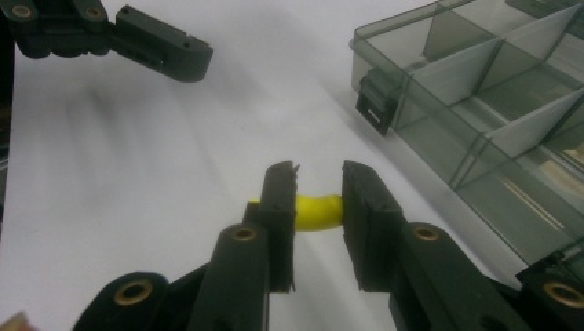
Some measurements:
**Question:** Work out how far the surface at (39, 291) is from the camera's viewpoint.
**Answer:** Looking through the camera, the surface at (39, 291) is about 14.3 centimeters away.

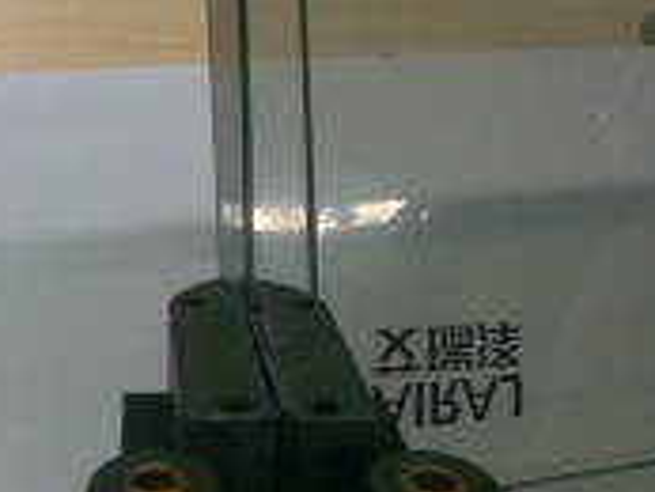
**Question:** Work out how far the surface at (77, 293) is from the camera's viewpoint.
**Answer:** Looking through the camera, the surface at (77, 293) is about 17.1 centimeters away.

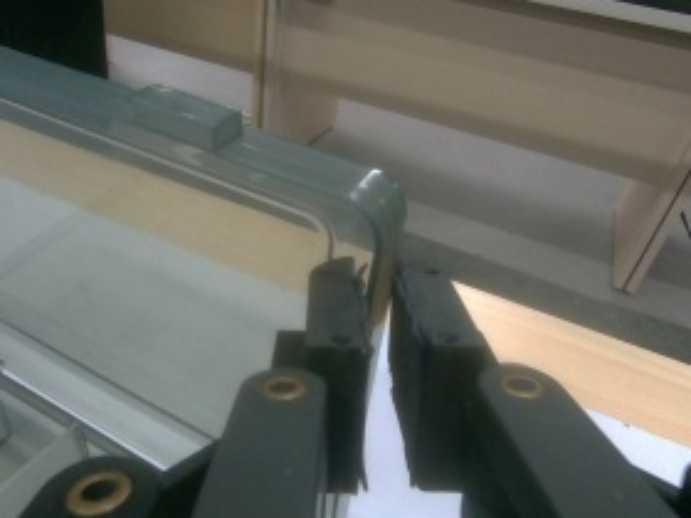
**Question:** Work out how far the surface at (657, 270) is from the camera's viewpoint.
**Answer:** Looking through the camera, the surface at (657, 270) is about 170.6 centimeters away.

